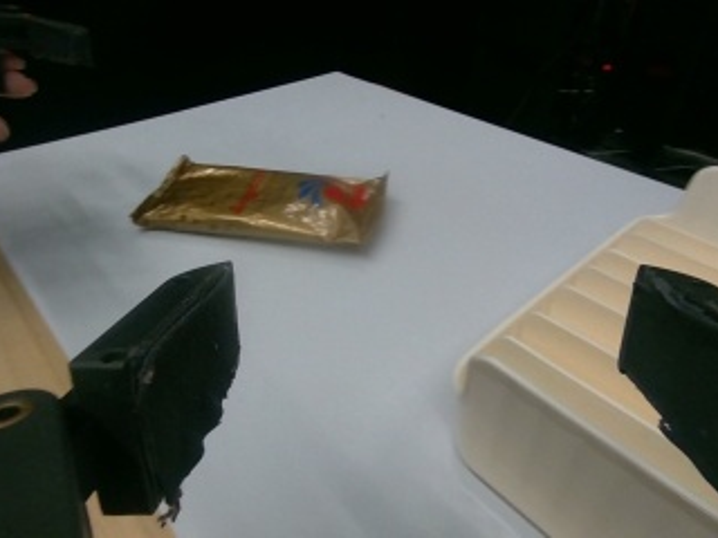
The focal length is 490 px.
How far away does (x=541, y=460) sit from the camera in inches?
7.03

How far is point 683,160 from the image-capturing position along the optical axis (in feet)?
5.985

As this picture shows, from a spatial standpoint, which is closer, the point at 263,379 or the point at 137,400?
the point at 137,400

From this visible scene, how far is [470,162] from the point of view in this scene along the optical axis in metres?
0.507

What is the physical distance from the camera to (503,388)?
0.572 ft

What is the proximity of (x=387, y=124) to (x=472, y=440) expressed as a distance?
0.451 m

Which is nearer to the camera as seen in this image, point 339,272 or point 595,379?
point 595,379

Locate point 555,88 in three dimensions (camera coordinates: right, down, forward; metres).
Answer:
(0.643, -0.591, 1.560)

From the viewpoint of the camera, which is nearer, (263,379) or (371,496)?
(371,496)

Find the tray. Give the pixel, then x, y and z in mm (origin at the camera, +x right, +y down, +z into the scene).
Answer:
(580, 337), at (102, 31, 219)

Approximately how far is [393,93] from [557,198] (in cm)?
32.3

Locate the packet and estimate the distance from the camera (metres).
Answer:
(265,202), 0.393 metres

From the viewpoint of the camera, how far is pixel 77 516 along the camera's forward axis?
0.048m

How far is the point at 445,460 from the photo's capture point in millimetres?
238

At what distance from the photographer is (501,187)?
46.2 centimetres

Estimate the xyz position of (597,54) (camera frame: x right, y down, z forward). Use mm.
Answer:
(935, -839, 1855)

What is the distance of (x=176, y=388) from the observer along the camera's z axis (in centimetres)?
7.5

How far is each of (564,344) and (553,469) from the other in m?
0.067

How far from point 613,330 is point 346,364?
0.146m
